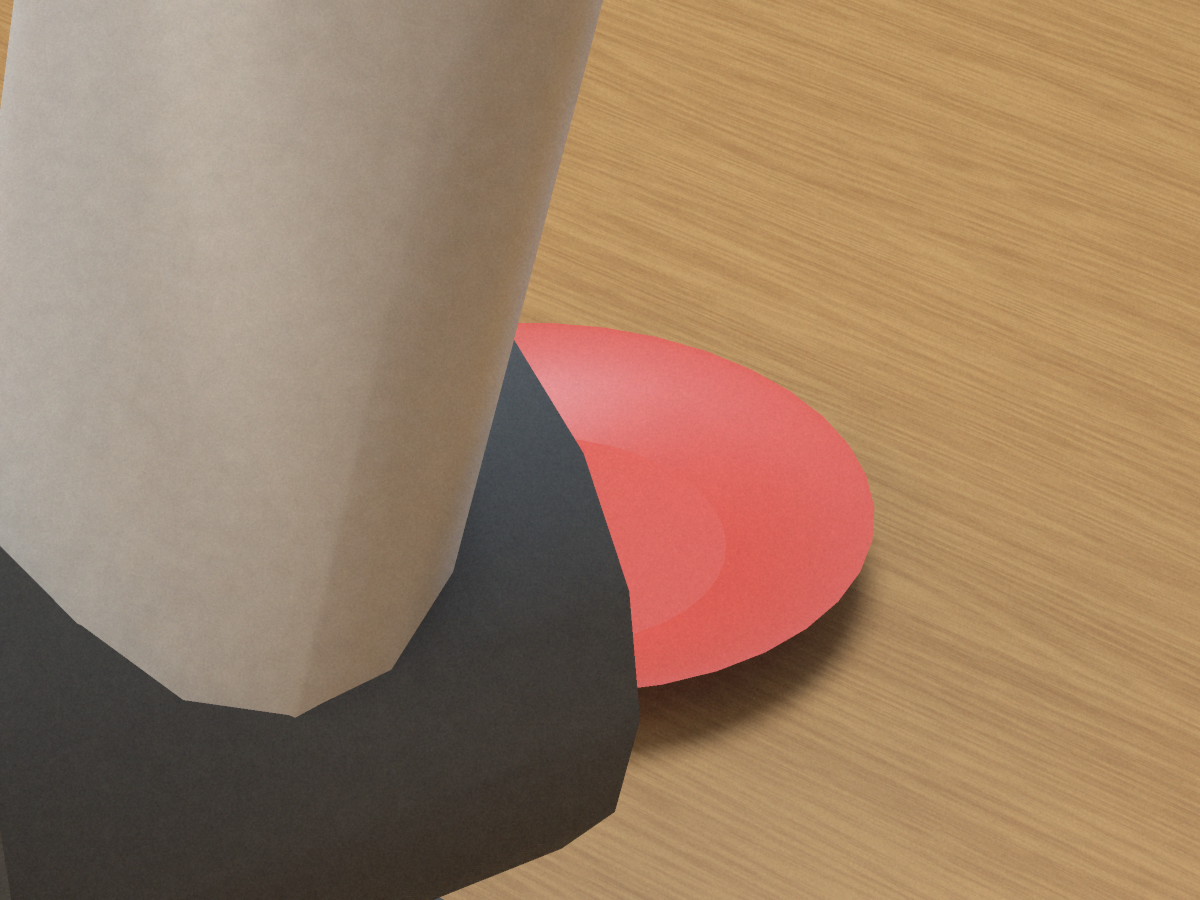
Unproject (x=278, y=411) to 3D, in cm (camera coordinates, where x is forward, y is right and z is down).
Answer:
(55.6, -4.4, -0.5)

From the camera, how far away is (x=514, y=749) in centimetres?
63.4

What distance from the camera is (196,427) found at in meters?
0.559

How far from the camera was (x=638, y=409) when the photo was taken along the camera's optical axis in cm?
92.8

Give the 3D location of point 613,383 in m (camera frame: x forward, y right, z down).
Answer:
(0.934, 0.003, -0.015)

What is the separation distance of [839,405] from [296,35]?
1.496 feet

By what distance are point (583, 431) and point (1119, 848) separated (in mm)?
176

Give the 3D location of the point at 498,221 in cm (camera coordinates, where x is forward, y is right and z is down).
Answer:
(54.7, -1.4, -3.1)

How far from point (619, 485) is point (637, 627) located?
54 mm

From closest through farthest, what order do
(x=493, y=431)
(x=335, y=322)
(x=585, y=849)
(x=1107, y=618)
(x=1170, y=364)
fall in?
1. (x=335, y=322)
2. (x=493, y=431)
3. (x=585, y=849)
4. (x=1107, y=618)
5. (x=1170, y=364)

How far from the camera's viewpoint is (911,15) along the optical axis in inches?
44.01

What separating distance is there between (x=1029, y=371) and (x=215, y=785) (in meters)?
0.402

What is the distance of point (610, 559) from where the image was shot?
637 mm

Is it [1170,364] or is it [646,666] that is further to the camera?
[1170,364]

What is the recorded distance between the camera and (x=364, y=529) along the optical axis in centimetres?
58.2

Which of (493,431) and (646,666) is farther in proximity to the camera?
(646,666)

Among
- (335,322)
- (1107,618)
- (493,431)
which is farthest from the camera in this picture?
(1107,618)

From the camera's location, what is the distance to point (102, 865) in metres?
0.596

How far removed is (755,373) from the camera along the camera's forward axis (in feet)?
3.059

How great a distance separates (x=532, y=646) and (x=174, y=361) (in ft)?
0.332

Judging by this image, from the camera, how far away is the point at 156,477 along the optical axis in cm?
56.8

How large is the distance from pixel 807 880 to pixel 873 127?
1.020ft
